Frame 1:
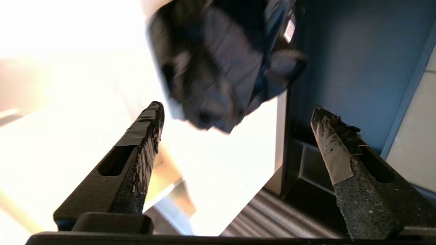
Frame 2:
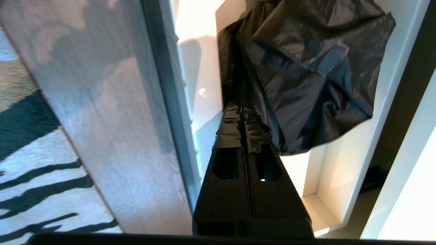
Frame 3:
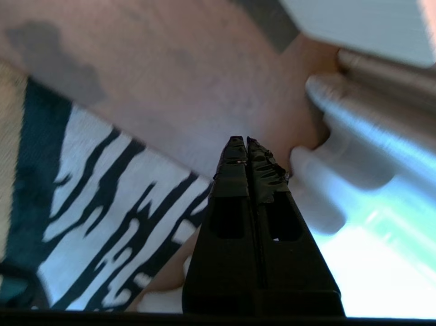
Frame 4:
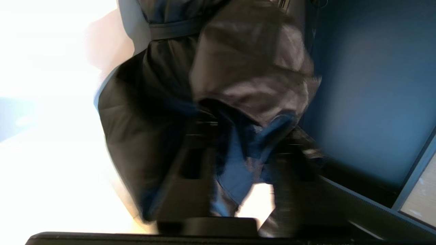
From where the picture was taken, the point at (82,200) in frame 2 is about 62 centimetres away.
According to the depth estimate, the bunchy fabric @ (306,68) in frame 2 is 15 centimetres from the camera.
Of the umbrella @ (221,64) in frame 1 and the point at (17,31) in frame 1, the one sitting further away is the point at (17,31) in frame 1.
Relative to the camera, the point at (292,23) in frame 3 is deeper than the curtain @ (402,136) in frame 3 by 12 centimetres.
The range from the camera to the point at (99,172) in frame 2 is 59 centimetres.
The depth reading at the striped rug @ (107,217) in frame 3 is 79 centimetres.
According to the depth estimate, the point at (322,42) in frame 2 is 14 centimetres from the camera.
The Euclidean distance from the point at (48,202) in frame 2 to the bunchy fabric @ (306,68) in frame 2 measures 73 centimetres.
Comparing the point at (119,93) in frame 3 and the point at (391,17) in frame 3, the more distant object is the point at (119,93) in frame 3.
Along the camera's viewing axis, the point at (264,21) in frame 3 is 71 centimetres out.
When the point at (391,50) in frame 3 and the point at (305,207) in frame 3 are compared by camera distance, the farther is the point at (305,207) in frame 3.
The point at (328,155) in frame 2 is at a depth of 33 centimetres.
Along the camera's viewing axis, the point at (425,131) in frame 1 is 41 centimetres out.
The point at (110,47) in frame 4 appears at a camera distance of 14 centimetres.
